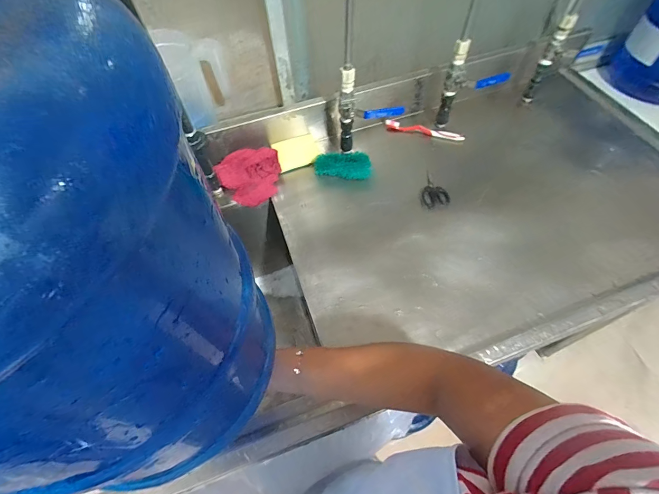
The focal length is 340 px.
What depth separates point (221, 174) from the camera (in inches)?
29.17

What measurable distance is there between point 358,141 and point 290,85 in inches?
8.08

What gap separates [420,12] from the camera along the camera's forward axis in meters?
1.060

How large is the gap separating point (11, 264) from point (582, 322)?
717mm

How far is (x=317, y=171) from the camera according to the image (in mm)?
766

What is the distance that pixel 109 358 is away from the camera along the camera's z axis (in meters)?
0.254

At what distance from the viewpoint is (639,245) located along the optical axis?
2.205 ft

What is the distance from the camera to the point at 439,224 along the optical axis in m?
0.711

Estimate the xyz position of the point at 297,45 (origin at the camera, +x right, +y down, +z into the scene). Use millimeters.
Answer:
(-68, -426, 725)

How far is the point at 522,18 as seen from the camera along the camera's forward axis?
94.1 centimetres

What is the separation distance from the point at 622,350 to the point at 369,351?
1479 millimetres

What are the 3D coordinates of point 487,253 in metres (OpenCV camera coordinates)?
(0.308, 0.013, 0.669)

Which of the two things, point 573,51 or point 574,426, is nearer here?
point 574,426

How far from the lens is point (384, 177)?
0.781m

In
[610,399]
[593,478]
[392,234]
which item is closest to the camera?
[593,478]

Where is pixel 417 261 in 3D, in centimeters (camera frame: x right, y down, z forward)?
(17.2, 2.8, 66.5)

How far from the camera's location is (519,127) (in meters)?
0.859

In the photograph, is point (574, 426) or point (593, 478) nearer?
point (593, 478)

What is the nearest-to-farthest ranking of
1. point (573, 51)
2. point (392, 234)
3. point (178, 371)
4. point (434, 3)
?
point (178, 371), point (392, 234), point (573, 51), point (434, 3)

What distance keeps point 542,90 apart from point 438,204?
2.005 ft

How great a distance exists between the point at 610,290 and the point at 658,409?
4.163 feet

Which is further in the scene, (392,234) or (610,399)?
(610,399)

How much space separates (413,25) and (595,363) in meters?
1.488
